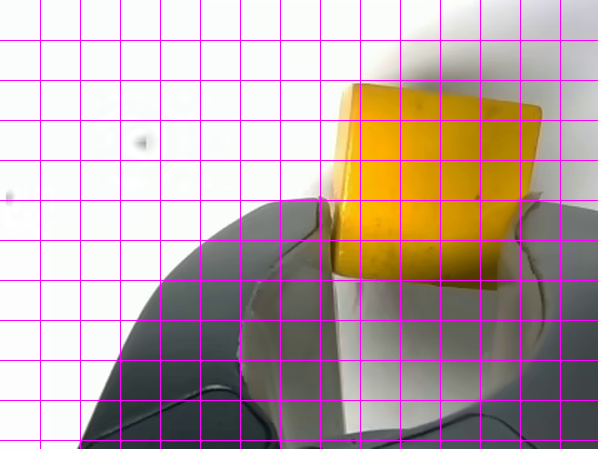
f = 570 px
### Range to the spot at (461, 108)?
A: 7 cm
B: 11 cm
B

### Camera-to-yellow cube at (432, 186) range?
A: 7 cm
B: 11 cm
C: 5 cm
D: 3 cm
B

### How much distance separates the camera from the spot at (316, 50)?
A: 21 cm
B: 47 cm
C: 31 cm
A

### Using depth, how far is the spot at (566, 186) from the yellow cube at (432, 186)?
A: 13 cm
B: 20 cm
A

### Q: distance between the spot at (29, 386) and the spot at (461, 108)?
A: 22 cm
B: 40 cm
A

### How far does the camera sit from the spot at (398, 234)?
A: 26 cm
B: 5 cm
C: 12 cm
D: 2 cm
C

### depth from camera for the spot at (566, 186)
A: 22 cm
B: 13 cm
A

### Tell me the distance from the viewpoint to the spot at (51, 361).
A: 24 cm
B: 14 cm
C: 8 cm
A

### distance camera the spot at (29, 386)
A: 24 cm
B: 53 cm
A

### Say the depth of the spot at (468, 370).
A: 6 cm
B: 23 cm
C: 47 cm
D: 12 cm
B

